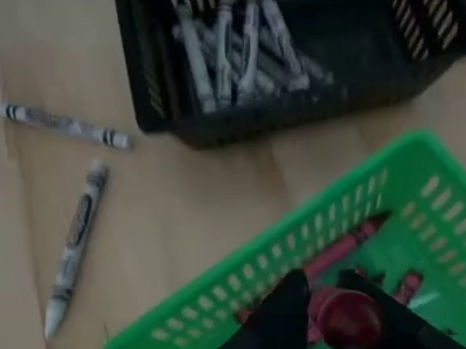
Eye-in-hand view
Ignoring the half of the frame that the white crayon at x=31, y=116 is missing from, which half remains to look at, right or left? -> left
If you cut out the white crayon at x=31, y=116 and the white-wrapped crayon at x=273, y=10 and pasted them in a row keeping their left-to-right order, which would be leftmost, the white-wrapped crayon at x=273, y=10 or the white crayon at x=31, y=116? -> the white crayon
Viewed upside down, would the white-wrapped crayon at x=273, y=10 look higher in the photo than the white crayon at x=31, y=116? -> no
